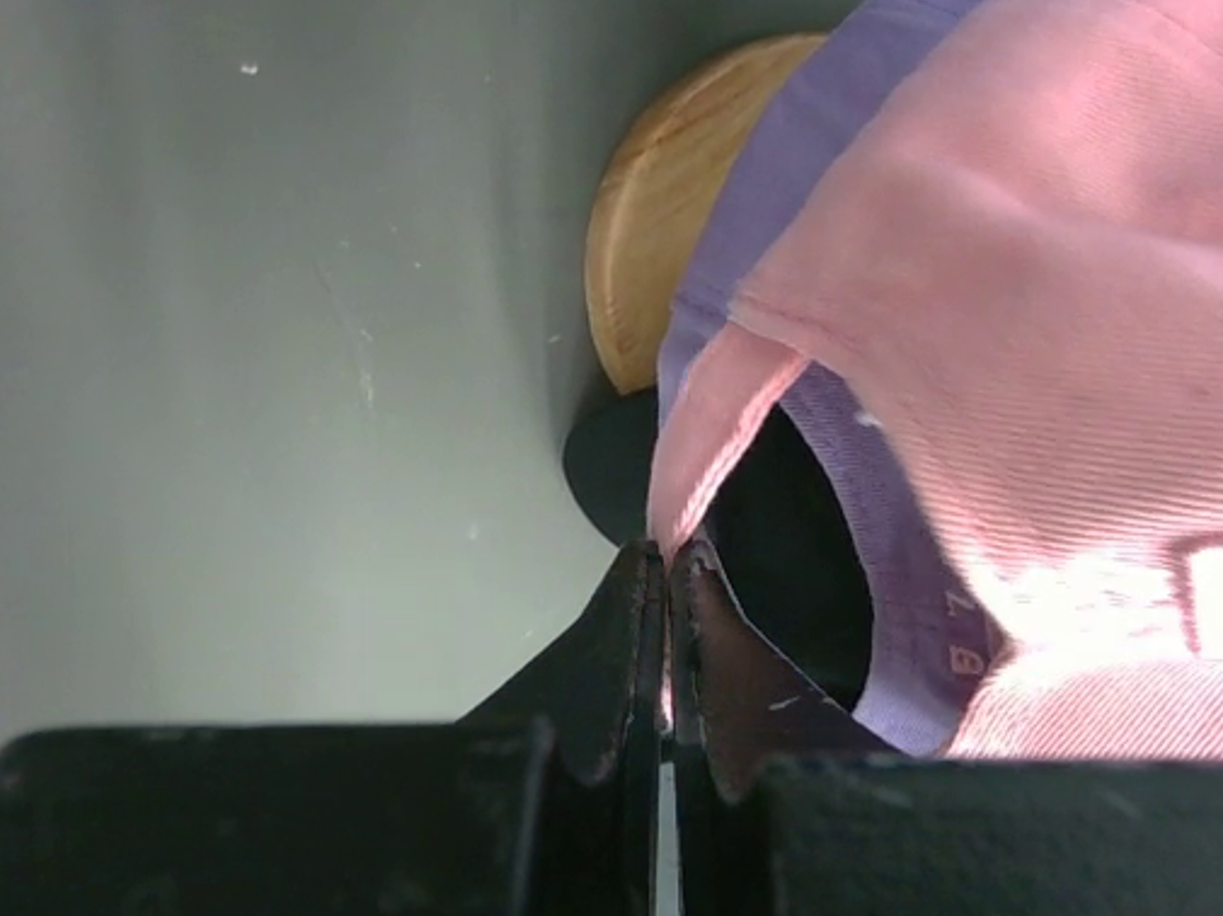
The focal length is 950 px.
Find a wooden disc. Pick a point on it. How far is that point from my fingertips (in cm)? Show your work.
Where the fingertips would meet: pixel (667, 562), depth ≈ 14.9 cm
Wooden disc: pixel (674, 161), depth ≈ 29.9 cm
Ahead = object depth - fingertip depth = 29.9 - 14.9 = 15.0 cm
Right of the fingertips ≈ 0.3 cm
Down from the fingertips ≈ -10.7 cm
Distance = √(ahead² + right² + down²) = √(15.0² + 0.3² + (-10.7)²) = 18.4 cm
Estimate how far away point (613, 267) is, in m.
0.306
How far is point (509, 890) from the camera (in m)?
0.033
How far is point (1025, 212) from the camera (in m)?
0.135
